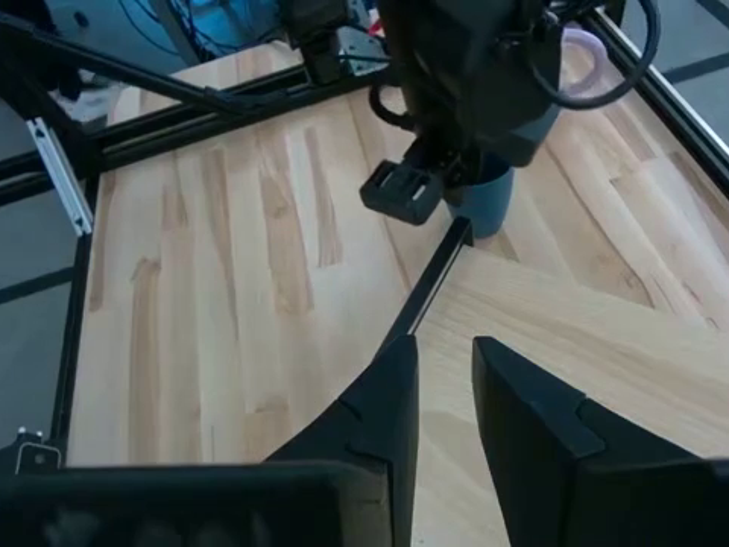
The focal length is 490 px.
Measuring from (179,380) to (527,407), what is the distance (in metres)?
0.510

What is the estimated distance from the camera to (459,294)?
341mm

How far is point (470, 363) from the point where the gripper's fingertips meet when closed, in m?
0.214

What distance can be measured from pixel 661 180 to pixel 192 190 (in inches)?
22.70

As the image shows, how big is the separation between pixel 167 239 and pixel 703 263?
606 mm

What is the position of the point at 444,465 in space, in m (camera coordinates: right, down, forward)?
(0.047, 0.112, 0.285)

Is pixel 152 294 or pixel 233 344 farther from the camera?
pixel 152 294

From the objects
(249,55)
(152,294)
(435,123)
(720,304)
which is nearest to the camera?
(435,123)

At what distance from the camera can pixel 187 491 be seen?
36 mm

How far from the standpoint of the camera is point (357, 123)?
26.57 inches

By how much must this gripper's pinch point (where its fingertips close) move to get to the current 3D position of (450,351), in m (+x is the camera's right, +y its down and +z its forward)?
(0.036, 0.032, 0.212)

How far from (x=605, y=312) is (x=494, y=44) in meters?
0.181

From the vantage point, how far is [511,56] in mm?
246

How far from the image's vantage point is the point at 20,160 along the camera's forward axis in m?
0.758

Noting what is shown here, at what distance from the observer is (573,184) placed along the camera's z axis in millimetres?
540

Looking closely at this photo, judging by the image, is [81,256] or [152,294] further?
[81,256]

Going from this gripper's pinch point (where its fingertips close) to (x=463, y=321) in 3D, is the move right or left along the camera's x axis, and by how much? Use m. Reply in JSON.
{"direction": "right", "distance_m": 0.047}

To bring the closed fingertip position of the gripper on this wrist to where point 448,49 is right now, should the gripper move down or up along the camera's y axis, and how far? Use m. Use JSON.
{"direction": "up", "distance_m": 0.133}

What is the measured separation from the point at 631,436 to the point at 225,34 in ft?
8.189

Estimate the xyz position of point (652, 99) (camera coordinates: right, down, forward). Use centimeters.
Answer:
(35.1, -21.2, 57.1)

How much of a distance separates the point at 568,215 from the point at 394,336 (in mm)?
321

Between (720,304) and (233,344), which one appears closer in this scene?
(720,304)

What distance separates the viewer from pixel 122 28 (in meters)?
2.485

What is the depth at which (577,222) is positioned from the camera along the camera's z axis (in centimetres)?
51.2

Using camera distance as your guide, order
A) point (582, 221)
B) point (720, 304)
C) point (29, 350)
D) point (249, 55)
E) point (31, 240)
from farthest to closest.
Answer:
point (31, 240)
point (29, 350)
point (249, 55)
point (582, 221)
point (720, 304)

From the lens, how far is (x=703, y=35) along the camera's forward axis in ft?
5.902

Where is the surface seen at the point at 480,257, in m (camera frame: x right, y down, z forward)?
(0.085, -0.012, 0.353)
